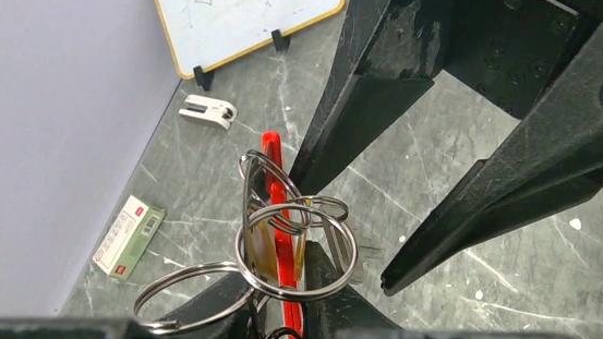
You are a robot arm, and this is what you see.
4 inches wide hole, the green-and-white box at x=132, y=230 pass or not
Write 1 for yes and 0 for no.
1
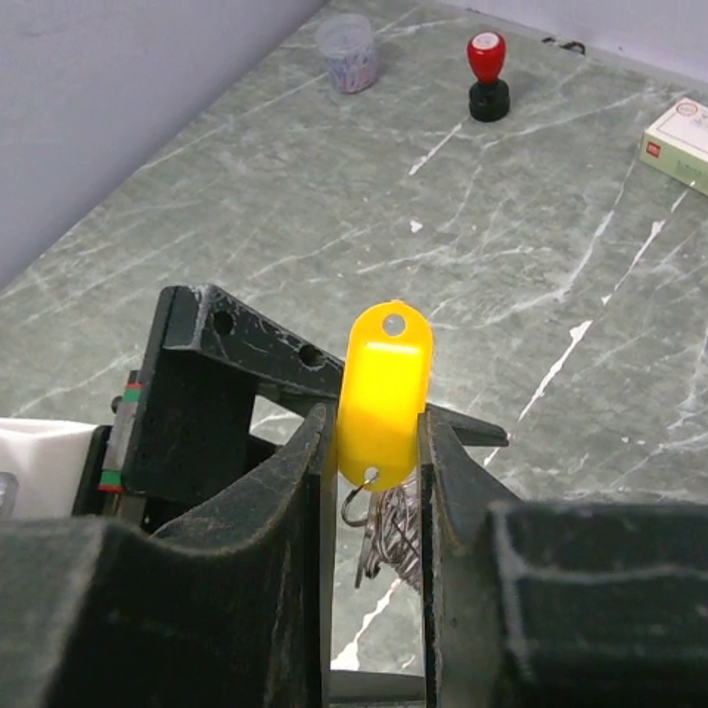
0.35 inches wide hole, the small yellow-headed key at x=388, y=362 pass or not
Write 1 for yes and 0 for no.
0
